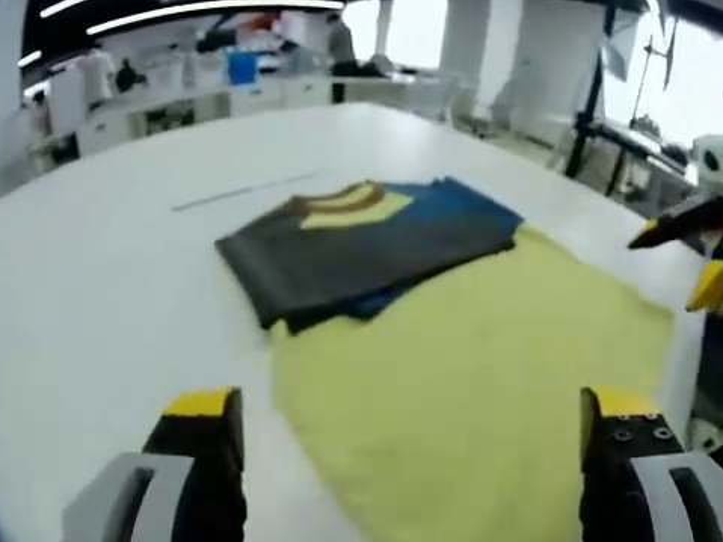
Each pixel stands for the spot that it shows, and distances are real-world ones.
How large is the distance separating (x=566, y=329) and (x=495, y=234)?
0.154 m

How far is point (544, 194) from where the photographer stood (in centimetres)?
49.4

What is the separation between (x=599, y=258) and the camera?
0.335 meters

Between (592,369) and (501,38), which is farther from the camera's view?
(501,38)

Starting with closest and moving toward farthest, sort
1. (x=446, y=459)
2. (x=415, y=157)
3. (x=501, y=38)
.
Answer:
(x=446, y=459) → (x=415, y=157) → (x=501, y=38)

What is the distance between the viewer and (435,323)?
0.821ft

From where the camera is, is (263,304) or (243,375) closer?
(243,375)

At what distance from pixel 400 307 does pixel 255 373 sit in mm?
128

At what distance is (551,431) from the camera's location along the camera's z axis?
6.59 inches

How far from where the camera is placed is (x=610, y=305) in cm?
26.2

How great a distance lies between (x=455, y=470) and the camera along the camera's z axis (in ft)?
0.506

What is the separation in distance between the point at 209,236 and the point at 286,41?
4742mm

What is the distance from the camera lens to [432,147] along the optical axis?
2.159ft

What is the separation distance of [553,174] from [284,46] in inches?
181.82

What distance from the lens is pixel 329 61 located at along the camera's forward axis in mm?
3887

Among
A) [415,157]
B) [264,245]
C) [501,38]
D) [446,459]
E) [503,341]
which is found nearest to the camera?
[446,459]

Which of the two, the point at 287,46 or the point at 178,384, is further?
the point at 287,46

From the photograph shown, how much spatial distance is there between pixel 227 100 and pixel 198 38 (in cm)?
450.7

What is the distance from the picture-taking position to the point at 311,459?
0.527 ft

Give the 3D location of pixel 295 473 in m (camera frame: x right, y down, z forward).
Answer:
(-0.042, 0.114, 0.153)

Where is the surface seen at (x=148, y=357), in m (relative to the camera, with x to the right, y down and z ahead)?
(-0.170, 0.067, 0.205)

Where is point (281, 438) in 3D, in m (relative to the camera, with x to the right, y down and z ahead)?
(-0.051, 0.100, 0.170)

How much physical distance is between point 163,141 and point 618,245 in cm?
102.5
